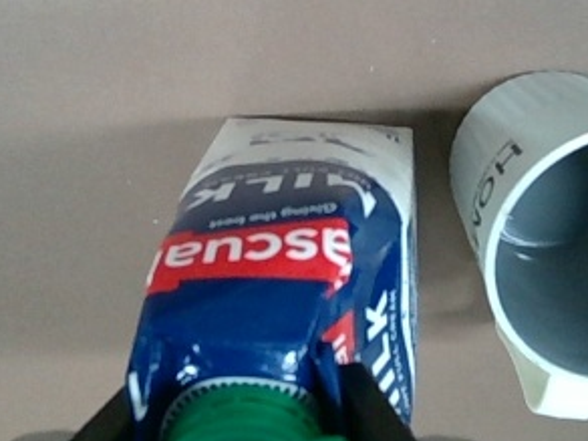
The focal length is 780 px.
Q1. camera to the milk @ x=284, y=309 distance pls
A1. 0.143 meters

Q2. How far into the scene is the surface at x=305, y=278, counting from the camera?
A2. 0.148 meters

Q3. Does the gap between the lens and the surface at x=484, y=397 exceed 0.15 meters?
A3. yes

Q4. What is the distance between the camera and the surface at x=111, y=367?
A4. 0.358 meters

